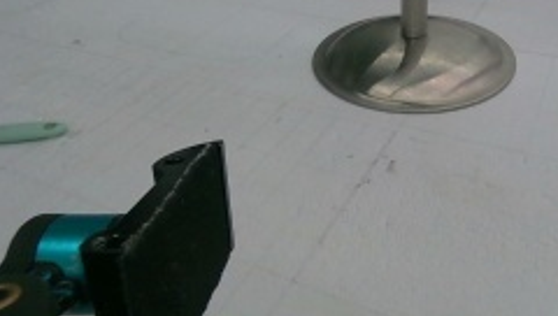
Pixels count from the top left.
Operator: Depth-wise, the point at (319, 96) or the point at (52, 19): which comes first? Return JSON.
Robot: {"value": "point at (319, 96)"}
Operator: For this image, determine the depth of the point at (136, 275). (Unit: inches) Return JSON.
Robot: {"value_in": 2.7}
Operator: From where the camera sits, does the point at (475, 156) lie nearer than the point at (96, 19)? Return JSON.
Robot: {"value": true}
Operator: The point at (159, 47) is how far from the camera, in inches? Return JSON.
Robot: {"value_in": 16.7}
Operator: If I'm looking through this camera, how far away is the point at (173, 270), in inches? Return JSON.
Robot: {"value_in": 3.1}
